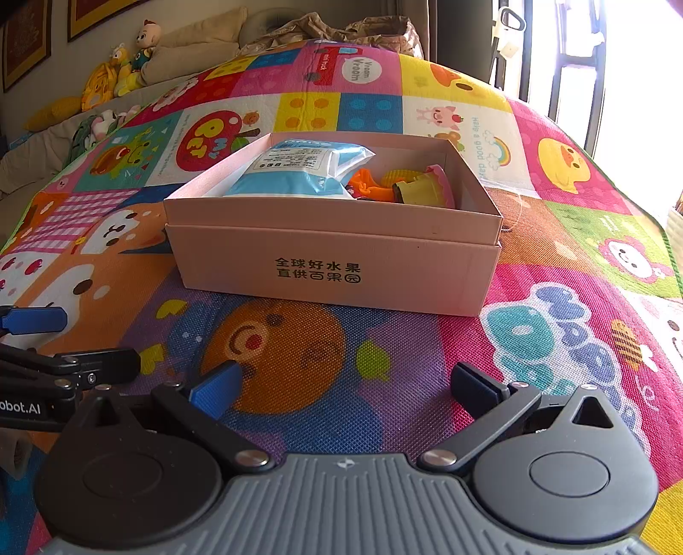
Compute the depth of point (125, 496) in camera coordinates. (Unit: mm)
roughly 37mm
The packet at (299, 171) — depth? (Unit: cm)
roughly 20.5cm
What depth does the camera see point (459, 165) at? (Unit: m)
roughly 0.247m
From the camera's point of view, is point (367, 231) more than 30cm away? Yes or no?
no
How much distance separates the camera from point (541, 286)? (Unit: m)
roughly 0.210m
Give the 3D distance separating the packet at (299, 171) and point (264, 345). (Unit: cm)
roughly 11.7cm
